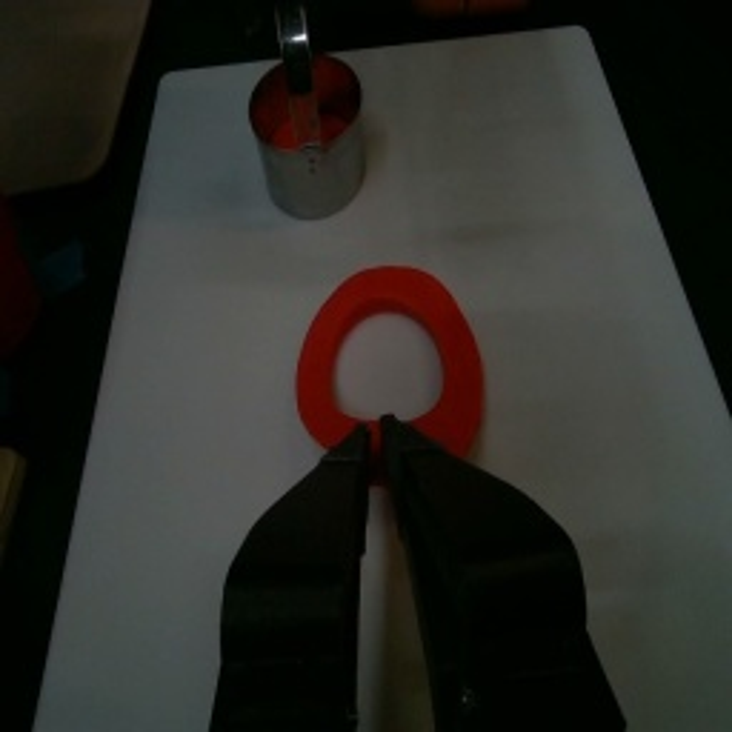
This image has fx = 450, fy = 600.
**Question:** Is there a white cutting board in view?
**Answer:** yep

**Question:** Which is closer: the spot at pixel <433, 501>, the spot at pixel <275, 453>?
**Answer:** the spot at pixel <433, 501>

